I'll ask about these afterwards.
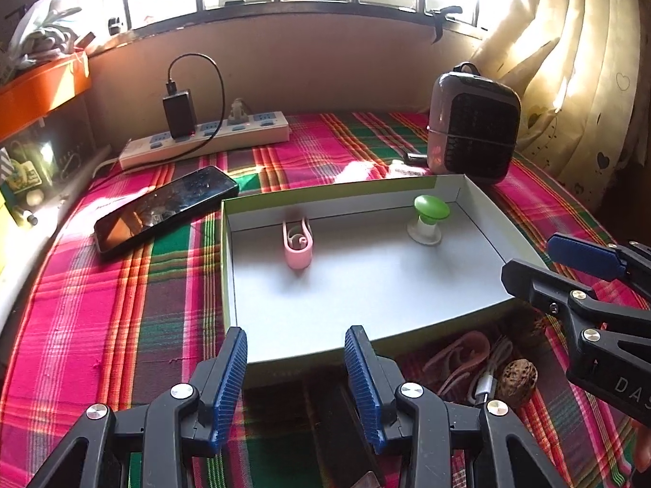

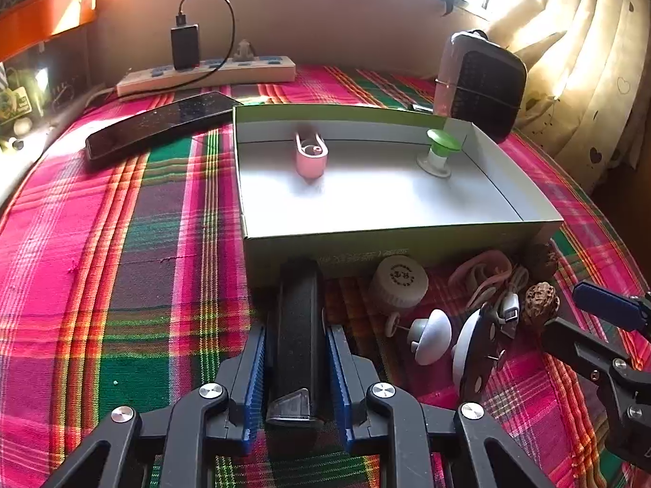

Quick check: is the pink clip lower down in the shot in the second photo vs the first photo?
No
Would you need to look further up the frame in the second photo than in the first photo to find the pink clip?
Yes
